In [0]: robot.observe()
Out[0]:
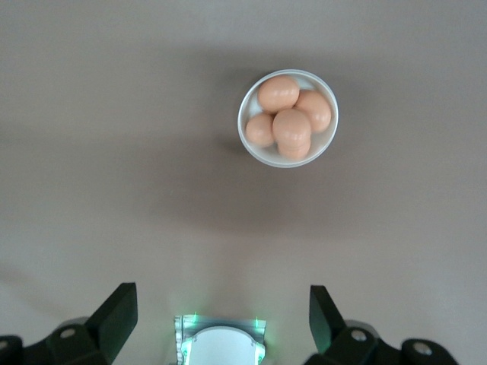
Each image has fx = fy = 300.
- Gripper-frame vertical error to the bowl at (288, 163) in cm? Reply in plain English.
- Move 6.1 cm up.
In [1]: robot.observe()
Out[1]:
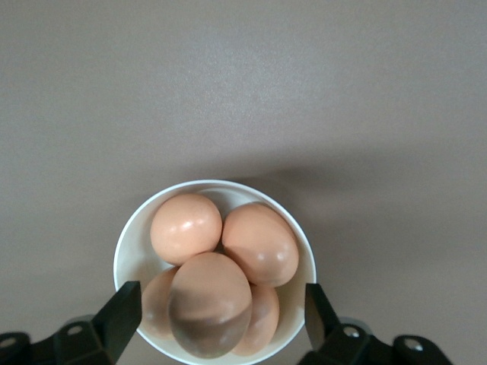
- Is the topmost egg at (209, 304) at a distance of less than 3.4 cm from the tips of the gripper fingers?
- yes
